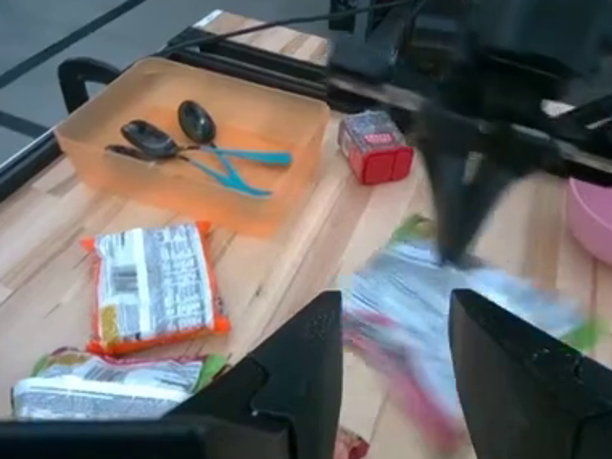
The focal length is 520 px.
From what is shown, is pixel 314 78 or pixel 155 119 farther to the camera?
pixel 314 78

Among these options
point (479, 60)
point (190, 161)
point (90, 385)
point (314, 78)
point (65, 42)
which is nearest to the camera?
point (479, 60)

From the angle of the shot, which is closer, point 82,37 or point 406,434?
point 406,434

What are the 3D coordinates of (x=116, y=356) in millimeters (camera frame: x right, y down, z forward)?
(-158, 107, 458)

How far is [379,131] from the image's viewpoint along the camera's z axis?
633mm

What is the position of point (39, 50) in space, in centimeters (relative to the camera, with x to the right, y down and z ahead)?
(-120.6, -81.6, 247.4)

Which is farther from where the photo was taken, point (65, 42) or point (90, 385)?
point (65, 42)

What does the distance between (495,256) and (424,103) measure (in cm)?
34.6

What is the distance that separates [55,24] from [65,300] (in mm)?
2588

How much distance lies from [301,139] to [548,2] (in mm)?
466

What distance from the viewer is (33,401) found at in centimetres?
39.4

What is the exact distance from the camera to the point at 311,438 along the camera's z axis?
6.9 cm

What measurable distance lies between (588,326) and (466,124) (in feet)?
1.155

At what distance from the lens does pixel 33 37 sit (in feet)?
8.365

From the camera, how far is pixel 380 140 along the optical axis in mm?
621

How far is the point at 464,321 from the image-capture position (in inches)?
3.67

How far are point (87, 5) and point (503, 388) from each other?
318.7 centimetres

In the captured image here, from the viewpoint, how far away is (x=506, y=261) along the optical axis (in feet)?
1.830

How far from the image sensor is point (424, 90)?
268mm

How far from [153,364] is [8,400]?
12.1 cm

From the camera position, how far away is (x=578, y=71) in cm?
21.3

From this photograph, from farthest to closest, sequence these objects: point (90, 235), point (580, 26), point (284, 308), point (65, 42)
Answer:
1. point (65, 42)
2. point (90, 235)
3. point (284, 308)
4. point (580, 26)

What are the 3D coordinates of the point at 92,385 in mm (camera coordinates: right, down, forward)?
(-156, 115, 402)
